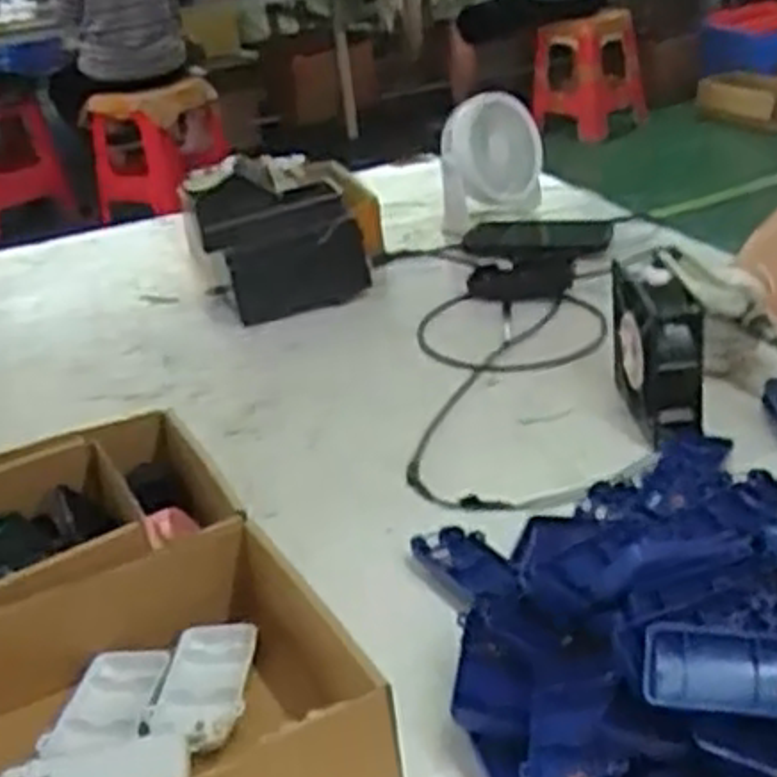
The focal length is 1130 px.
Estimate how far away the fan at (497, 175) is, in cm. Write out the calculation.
Edges: (467, 99), (466, 232)
Physical size ≈ 16.8 cm
Apparent size = √((467 - 466)² + (232 - 99)²) = 133 px
Depth = focal length × physical size / apparent size = 1130 × 16.8 / 133 = 142.7 cm
